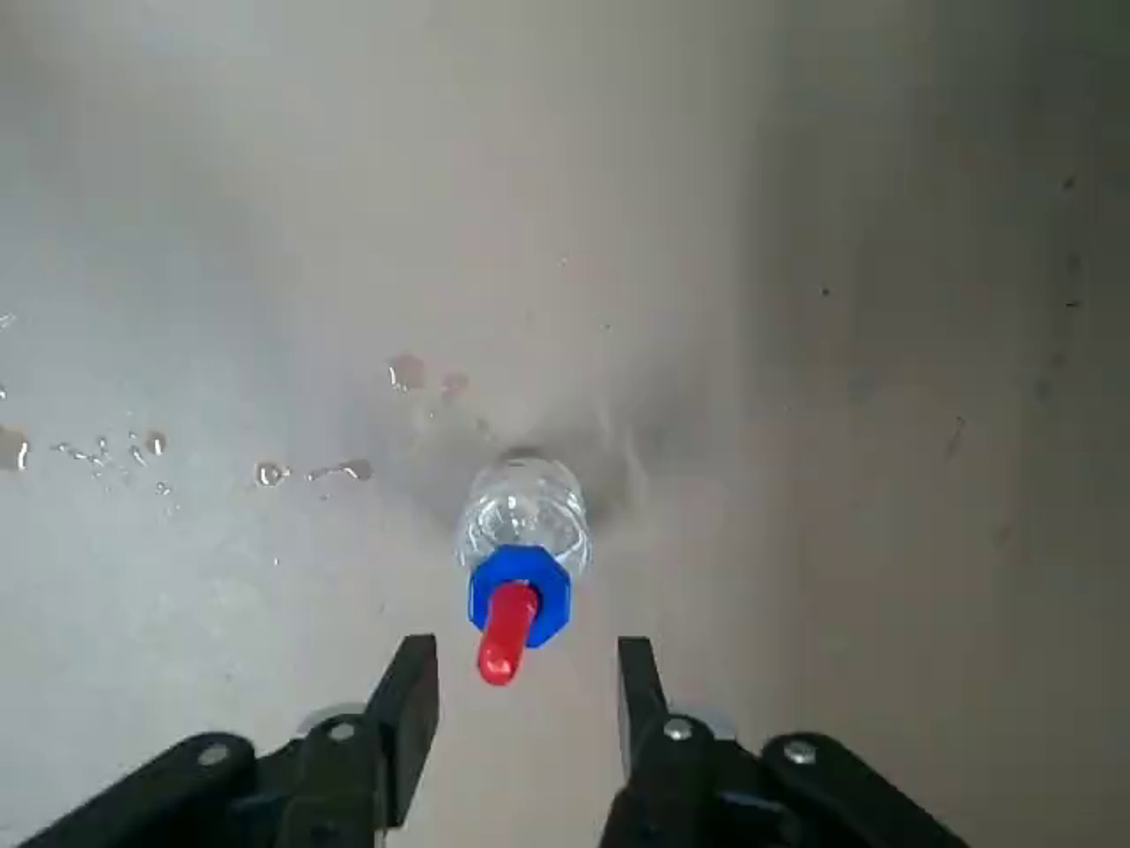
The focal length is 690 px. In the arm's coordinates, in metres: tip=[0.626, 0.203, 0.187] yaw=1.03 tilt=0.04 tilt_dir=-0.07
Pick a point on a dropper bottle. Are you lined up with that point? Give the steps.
Dropper bottle: at (527, 530)
Where the gripper would land: (538, 552)
Offset right in the picture: about -0.004 m
Offset up in the picture: about 0.001 m
Picture right, in the arm's axes = (cos(yaw), sin(yaw)) = (cos(1.03), sin(1.03)) = (0.515, 0.857)
Picture up, in the arm's axes = (-sin(yaw), cos(yaw)) = (-0.857, 0.515)
Move = offset right * picture right + offset up * picture up = -0.004 * (0.515, 0.857) + 0.001 * (-0.857, 0.515) = (-0.003, -0.003) m
Target = tip + move = (0.626, 0.203) + (-0.003, -0.003) = (0.623, 0.200) m
Distance to move = sqrt((-0.003)^2 + (-0.003)^2) = 0.004 m
Lined up (within 0.02 m)? 0.004 < 0.02, so yes
